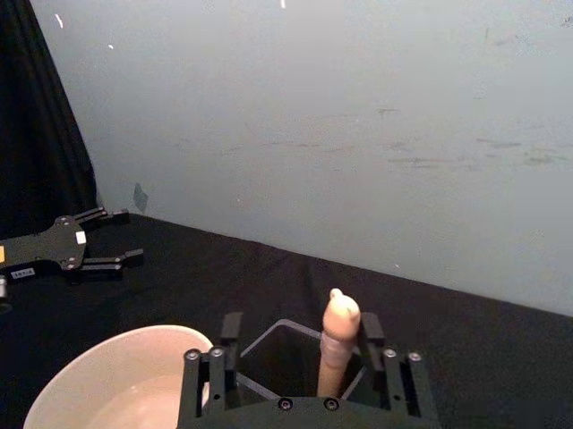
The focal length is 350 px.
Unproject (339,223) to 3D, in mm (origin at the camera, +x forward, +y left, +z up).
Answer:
(517, -81, -13)

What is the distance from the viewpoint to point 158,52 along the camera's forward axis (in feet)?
2.043

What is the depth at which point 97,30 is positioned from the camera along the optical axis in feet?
2.334

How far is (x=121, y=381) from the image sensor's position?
305mm

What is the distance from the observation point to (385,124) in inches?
16.67

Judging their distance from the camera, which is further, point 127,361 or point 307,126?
point 307,126

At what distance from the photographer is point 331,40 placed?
1.398ft

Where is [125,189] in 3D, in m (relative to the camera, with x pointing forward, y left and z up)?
(0.881, 0.397, 0.065)

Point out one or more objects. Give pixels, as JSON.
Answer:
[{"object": "handle", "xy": [339, 354]}]

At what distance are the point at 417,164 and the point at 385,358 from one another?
0.329m

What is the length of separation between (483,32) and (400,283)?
0.967 ft

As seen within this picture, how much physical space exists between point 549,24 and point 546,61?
0.029m

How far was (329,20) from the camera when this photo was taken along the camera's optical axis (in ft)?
1.373

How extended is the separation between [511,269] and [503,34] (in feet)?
0.807

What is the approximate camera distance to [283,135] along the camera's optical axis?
0.522 metres

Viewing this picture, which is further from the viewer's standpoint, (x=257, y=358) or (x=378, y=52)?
(x=378, y=52)

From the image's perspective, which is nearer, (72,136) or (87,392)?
(87,392)

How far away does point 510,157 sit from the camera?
1.168 feet
